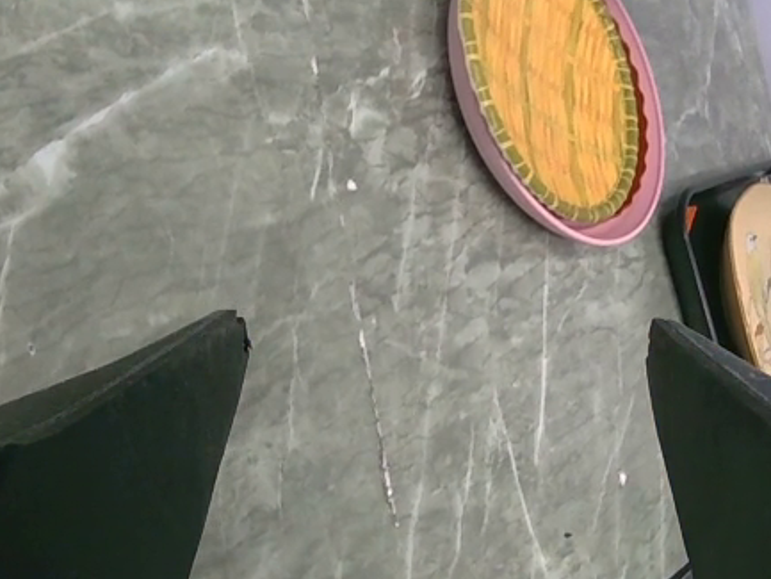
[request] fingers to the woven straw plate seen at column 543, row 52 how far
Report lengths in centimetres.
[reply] About 30.4 cm.
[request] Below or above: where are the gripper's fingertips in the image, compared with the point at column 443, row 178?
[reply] Below.
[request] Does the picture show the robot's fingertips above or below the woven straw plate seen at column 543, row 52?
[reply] Below.
